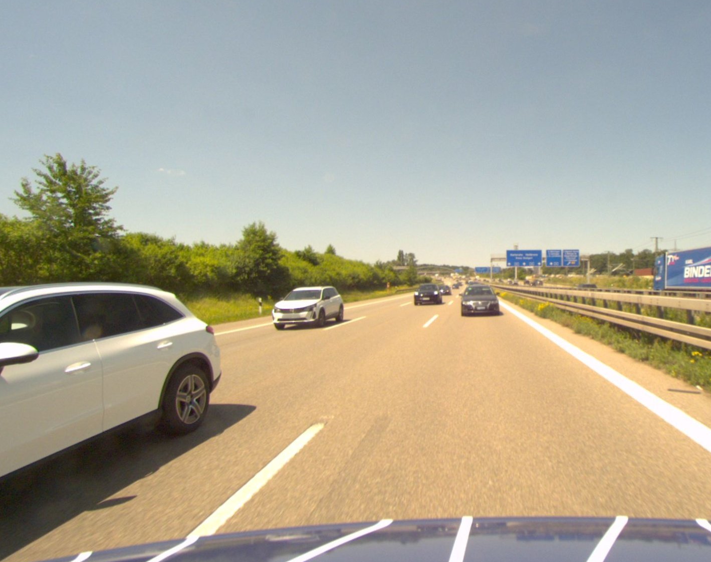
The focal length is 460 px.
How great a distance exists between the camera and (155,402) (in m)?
5.06

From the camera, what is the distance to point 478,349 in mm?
10863

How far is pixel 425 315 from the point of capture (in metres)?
23.2

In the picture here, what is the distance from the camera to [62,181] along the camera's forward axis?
29.4m

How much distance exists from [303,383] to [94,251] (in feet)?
84.1

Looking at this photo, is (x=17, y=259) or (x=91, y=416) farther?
(x=17, y=259)

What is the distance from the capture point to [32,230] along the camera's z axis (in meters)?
27.4

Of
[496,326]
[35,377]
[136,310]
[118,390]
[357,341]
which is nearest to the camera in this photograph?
[35,377]

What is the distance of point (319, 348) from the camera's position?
1300 cm

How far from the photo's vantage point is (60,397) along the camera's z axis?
4098 mm

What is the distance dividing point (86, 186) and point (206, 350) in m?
26.2

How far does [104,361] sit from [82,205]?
27.8 metres

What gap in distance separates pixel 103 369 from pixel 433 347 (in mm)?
8291

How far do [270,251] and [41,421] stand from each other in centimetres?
4406

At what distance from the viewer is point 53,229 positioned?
28.9 m

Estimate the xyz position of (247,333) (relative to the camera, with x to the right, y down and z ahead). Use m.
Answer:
(-3.85, 2.07, 19.62)

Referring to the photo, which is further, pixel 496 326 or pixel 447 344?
pixel 496 326

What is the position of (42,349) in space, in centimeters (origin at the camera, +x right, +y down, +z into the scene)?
(-246, 58, 457)

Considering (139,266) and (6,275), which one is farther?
(139,266)

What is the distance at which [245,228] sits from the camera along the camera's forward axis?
4861 centimetres

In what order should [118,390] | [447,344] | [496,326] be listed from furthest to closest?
[496,326], [447,344], [118,390]

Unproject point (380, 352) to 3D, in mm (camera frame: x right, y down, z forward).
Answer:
(776, 1792, 11547)

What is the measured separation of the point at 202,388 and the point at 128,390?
3.69 feet
